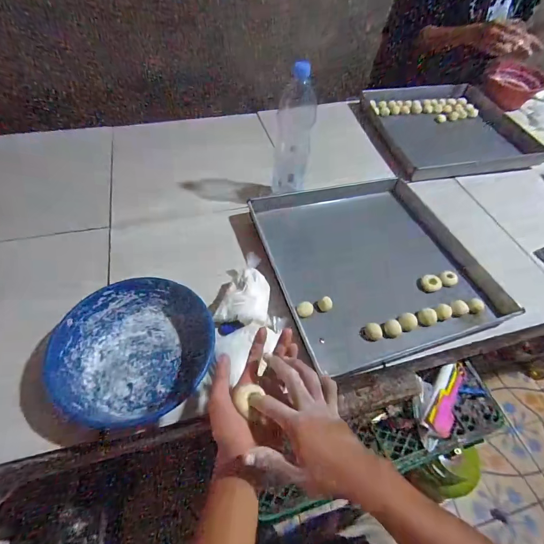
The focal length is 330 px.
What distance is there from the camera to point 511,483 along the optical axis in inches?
52.47

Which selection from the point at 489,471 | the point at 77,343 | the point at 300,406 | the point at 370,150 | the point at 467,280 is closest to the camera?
the point at 300,406

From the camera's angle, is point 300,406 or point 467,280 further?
point 467,280

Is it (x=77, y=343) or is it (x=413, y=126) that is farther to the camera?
(x=413, y=126)

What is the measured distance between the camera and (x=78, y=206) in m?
0.72

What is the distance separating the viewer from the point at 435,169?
125.0 centimetres

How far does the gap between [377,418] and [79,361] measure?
62.2 cm

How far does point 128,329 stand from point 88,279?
219 mm

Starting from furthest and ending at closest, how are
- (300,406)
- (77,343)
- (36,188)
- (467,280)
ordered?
(467,280), (36,188), (77,343), (300,406)

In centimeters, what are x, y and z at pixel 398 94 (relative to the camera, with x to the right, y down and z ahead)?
(48.2, -67.6, 124.6)

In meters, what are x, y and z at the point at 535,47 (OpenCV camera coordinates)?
(0.920, -0.781, 1.141)

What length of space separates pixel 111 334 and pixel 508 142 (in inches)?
51.02

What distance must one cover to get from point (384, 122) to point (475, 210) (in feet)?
1.65

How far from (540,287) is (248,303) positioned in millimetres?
736

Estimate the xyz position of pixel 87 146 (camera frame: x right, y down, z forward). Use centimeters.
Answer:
(-39.8, -27.0, 70.6)

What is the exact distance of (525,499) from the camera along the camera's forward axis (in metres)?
1.31

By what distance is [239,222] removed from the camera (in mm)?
809

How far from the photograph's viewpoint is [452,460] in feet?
3.52

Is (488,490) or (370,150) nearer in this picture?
(370,150)

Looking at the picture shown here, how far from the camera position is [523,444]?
4.656 feet

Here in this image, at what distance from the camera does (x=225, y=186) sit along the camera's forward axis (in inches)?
33.93

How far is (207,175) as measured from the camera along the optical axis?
33.20 inches

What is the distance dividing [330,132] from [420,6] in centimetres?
58.1
